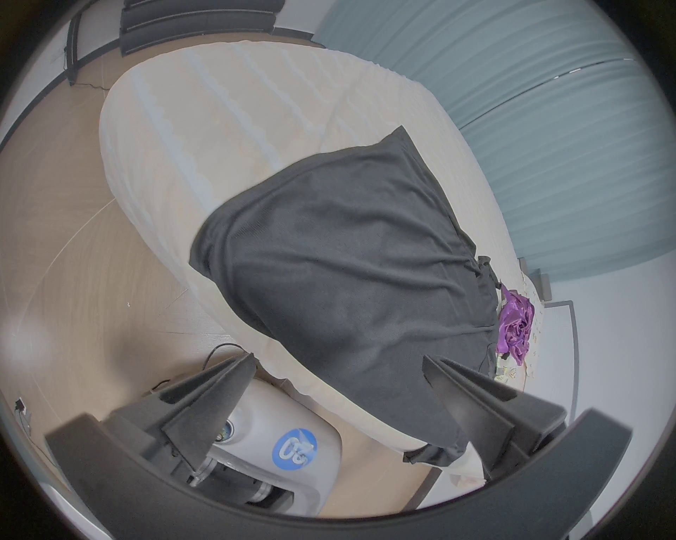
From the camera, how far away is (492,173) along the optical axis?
1.062m

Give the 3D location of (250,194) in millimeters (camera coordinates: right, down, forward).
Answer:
(-74, -64, 140)

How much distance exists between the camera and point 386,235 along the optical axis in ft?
0.695

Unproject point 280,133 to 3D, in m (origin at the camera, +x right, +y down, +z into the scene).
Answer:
(-0.062, -0.151, 0.167)

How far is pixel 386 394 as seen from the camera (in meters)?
0.176

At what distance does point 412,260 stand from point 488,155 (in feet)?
5.137

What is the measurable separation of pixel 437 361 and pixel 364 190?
0.623 feet

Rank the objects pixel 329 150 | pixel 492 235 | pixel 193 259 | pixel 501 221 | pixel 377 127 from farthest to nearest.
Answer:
pixel 501 221 → pixel 492 235 → pixel 377 127 → pixel 329 150 → pixel 193 259

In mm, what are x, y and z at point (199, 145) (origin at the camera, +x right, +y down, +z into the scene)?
(-124, -113, 120)

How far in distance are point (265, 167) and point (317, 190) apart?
0.055 metres

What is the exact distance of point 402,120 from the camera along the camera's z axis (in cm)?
34.8

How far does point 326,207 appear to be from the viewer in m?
0.173

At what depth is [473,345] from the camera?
30.1 centimetres

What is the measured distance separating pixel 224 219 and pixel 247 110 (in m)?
0.140

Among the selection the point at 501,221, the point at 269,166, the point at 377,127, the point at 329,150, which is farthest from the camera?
the point at 501,221

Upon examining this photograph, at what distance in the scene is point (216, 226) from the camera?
0.403ft

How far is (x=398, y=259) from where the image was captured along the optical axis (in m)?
0.216

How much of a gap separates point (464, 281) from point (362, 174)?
0.282 m

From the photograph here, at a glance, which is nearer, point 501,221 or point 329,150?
point 329,150

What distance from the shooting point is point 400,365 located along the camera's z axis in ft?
0.617

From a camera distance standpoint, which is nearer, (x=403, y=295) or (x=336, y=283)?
(x=336, y=283)

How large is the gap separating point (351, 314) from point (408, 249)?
0.125 meters

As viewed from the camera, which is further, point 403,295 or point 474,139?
point 474,139
